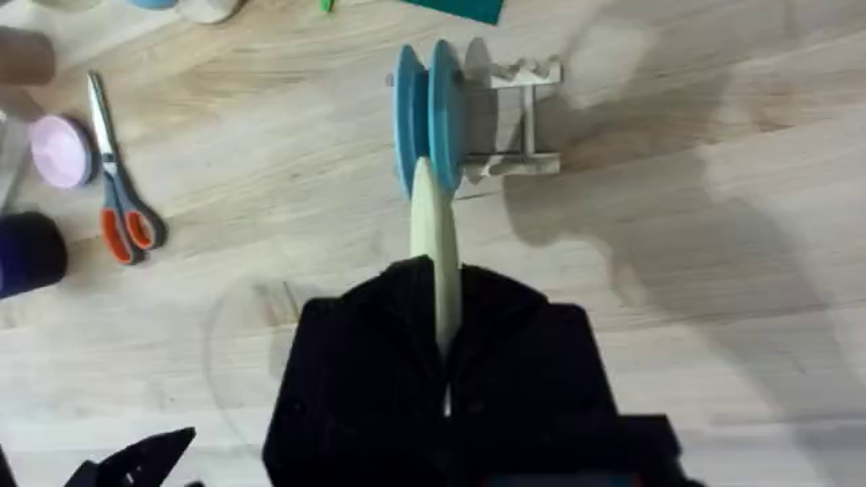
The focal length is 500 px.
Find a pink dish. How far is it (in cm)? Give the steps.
Position in the image: (61, 150)
Edge pixels: (53, 115), (75, 187)
Size in pixels = √((75 − 53)² + (187 − 115)²) = 75 px
True size ≈ 8.0 cm
Depth = focal length × true size / size in pixels = 500 × 8.0 / 75 = 53.3 cm
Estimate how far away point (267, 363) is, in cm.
53.9
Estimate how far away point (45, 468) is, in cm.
71.4
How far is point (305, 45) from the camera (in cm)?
44.5
